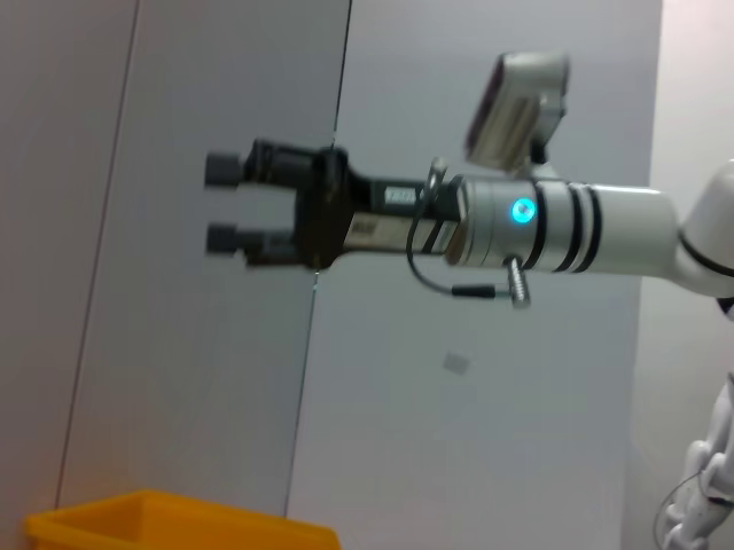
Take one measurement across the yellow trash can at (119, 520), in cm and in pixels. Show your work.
Real size ≈ 20.5 cm
Edges: (24, 520), (295, 520)
Size in the image = 295 − 24 = 271 px
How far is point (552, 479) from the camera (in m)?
0.82
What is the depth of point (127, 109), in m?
0.58
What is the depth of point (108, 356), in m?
0.57
